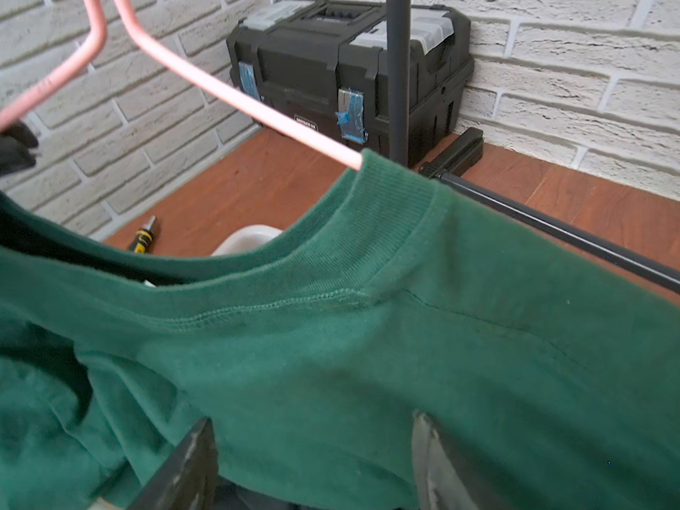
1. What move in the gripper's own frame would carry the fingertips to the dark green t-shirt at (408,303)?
right 3.3 centimeters; up 1.5 centimeters; forward 3.9 centimeters
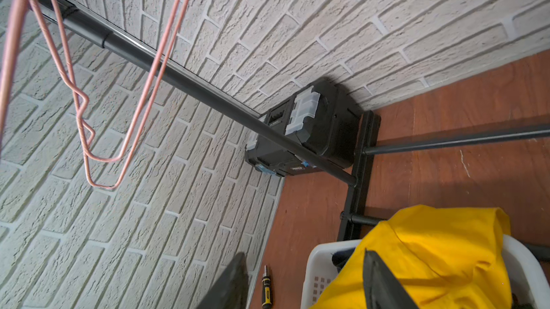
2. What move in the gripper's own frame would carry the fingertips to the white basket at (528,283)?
right 21.2 centimeters; down 12.4 centimeters; forward 7.3 centimeters
